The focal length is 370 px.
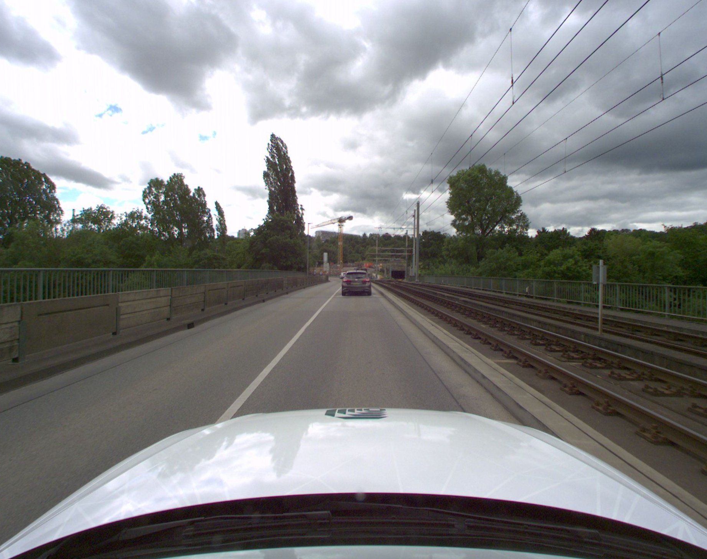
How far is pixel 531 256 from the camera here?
63.3 m

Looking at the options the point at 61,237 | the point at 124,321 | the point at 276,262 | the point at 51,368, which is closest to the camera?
the point at 51,368

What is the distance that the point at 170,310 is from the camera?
9445 millimetres

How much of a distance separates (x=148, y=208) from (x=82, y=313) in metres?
68.9

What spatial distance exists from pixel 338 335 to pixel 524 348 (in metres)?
3.94

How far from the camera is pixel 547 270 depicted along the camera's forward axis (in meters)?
56.9

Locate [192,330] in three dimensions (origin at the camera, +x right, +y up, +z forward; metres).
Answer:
(-3.97, -1.24, 9.14)

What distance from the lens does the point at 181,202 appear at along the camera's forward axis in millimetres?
68723

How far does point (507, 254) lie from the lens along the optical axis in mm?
60386

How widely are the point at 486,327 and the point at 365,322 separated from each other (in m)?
3.32

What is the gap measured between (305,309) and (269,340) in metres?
5.98

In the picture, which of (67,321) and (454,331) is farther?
(454,331)

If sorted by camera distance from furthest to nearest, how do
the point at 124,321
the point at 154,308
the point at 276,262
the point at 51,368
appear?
the point at 276,262
the point at 154,308
the point at 124,321
the point at 51,368

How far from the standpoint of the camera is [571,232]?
7149 centimetres

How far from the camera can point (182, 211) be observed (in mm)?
67163

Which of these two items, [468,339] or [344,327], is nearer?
[468,339]

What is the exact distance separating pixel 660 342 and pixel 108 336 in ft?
35.6

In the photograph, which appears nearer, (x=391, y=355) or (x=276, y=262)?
(x=391, y=355)

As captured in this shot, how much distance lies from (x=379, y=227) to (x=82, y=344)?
50.0m

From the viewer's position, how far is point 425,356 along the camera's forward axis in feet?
21.3

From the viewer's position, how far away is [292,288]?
26.4 m

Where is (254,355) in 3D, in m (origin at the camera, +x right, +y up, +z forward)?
(-1.77, -1.34, 6.67)

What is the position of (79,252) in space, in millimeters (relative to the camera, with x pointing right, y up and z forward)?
(-43754, 4220, 58728)
